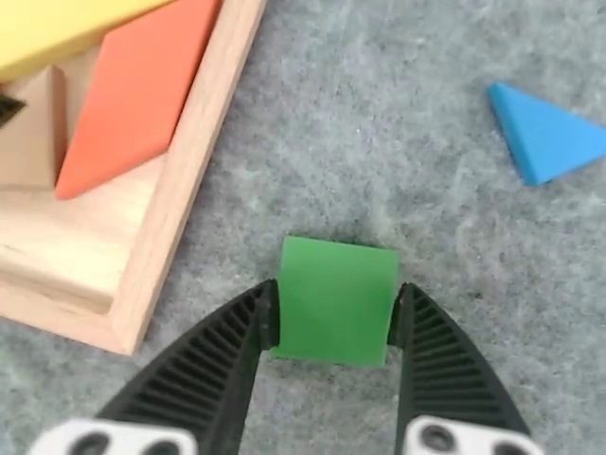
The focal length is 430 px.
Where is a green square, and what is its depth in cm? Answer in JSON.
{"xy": [337, 284], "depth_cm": 12.9}
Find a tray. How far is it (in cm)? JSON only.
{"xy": [188, 160], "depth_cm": 12.8}
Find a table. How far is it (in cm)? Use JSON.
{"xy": [398, 113], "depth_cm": 14.1}
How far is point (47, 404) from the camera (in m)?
0.133
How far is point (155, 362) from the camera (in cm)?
9.0
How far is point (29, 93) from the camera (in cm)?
12.5
